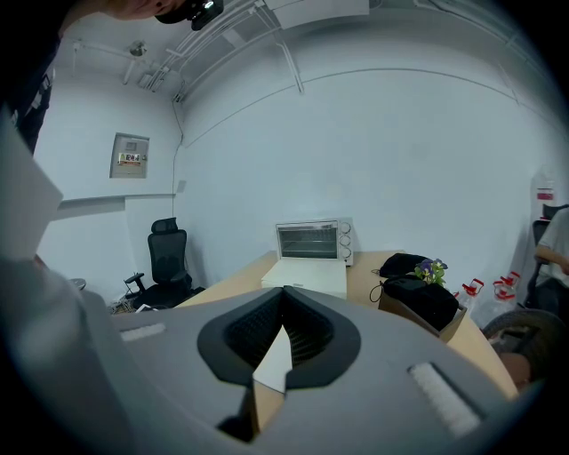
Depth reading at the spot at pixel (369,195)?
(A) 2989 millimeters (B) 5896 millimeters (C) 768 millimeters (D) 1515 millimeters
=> C
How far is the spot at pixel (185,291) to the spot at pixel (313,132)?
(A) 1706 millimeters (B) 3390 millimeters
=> A
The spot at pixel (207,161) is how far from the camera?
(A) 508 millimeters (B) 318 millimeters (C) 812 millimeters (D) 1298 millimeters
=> D
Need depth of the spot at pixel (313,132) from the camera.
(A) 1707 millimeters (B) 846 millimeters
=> B
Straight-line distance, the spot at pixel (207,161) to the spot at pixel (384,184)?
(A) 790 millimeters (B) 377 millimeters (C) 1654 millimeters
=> C
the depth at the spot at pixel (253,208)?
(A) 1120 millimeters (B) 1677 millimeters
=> A
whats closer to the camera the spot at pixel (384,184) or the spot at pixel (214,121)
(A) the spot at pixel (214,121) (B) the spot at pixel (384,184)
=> B
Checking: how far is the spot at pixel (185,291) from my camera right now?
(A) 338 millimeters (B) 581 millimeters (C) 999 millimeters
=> C
